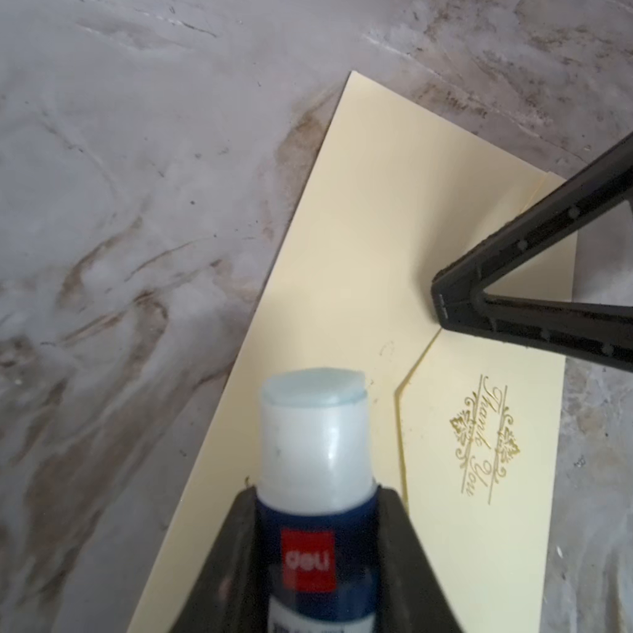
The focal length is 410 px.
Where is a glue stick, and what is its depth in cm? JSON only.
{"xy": [316, 487], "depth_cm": 8.3}
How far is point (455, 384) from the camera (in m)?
0.14
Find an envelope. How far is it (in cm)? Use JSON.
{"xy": [411, 190], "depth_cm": 15.7}
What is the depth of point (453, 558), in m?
0.12
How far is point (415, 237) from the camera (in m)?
0.15
